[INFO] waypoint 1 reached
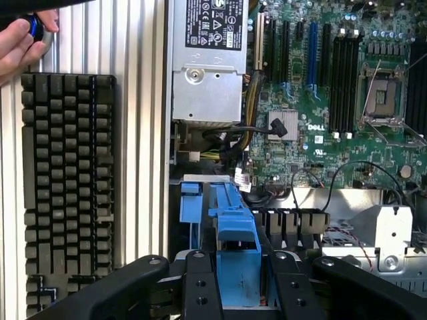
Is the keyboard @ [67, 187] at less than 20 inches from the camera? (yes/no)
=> Yes
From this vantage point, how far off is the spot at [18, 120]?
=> 15.1 inches
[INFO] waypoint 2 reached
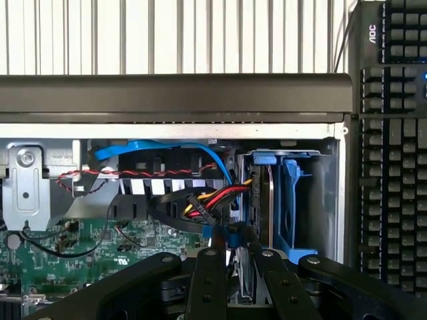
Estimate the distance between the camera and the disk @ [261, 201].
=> 8.1 inches
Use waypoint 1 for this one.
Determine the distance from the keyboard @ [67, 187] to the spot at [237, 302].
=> 13.0 inches
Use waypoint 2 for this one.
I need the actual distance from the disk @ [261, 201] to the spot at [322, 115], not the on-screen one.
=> 3.0 inches
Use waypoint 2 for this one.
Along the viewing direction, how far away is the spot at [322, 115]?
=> 7.2 inches
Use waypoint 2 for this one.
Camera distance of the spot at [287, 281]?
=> 3.2 inches
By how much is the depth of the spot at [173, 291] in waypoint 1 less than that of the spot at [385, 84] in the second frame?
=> 8.7 inches
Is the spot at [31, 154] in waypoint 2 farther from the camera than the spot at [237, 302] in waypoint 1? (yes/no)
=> Yes
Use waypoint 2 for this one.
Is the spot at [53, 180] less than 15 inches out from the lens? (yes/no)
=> Yes
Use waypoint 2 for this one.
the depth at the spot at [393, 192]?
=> 12.7 inches
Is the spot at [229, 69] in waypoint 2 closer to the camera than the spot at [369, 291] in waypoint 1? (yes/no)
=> No
